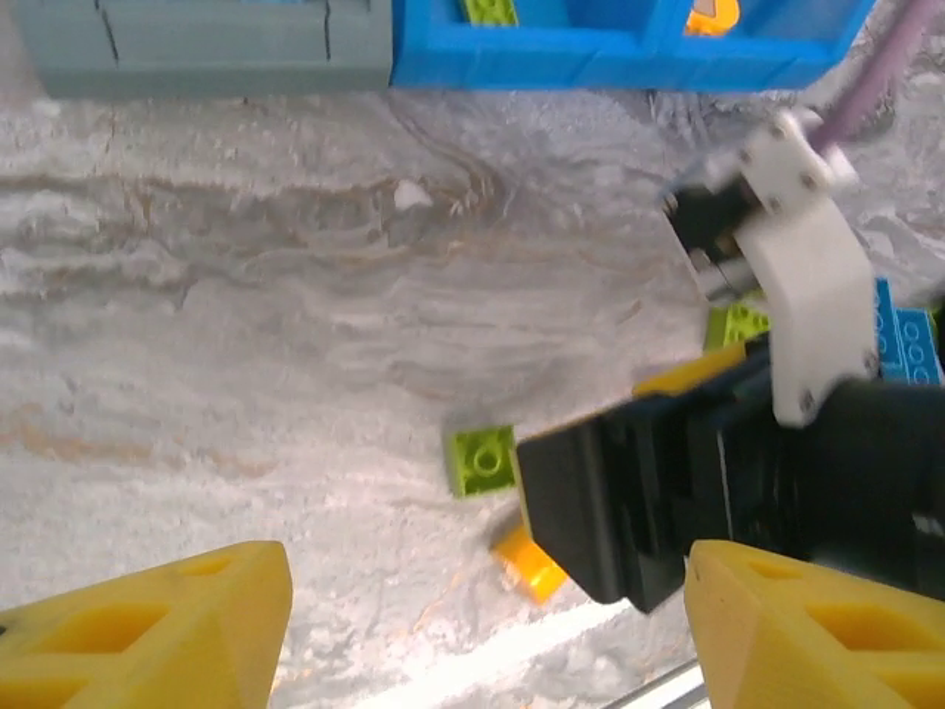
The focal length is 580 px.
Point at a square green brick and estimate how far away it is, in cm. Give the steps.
Position in the image: (480, 457)
Edge pixels: (477, 430), (488, 493)
Span in the image = √((488 - 477)² + (493 - 430)²) = 64 px
Real span ≈ 3.1 cm
Depth = focal length × real span / span in the image = 580 × 3.1 / 64 = 28.1 cm
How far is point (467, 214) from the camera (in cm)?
33.4
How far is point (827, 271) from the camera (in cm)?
15.3
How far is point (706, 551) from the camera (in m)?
0.085
